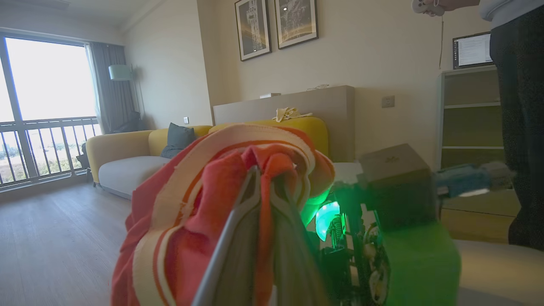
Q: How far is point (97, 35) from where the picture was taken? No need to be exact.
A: 2.7 m
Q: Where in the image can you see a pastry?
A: I'd need a view that shows the pastry, and this one doesn't.
